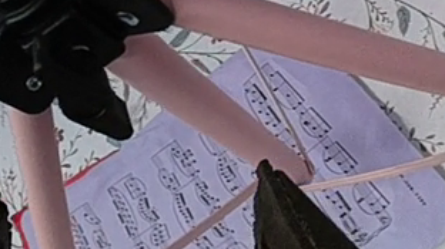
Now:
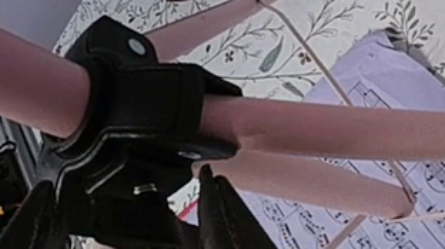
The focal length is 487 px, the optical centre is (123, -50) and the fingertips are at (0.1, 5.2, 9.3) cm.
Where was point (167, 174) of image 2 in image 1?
[103, 38]
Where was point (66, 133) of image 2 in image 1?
out of view
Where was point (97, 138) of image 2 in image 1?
out of view
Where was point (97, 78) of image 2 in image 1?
out of view
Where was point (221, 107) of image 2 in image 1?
out of view
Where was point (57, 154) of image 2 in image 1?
[0, 7]
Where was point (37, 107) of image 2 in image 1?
out of view
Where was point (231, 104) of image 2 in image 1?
out of view
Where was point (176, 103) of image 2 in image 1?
out of view
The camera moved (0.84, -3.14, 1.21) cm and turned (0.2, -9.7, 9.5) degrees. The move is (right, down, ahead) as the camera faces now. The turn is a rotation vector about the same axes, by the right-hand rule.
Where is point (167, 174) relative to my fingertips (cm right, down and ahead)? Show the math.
In image 1: (103, 38)
Lens distortion: too large to triangulate
Depth by eye ≈ 10.3 cm
Right of the camera ≈ 1.0 cm
Down from the camera ≈ 5.1 cm
Offset = (right, down, depth) − fingertips = (1.0, 5.1, 10.3) − (0.1, 5.2, 9.3) = (0.9, -0.1, 1.0) cm
Is that point where the fingertips would close? maybe
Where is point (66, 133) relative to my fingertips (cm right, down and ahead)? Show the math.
In image 1: out of view, so can't triangulate
Depth by eye ≈ 10.6 cm
Right of the camera ≈ -1.3 cm
Down from the camera ≈ 4.2 cm
Offset = (right, down, depth) − fingertips = (-1.3, 4.2, 10.6) − (0.1, 5.2, 9.3) = (-1.4, -1.0, 1.3) cm
Is that point where the fingertips would close? no
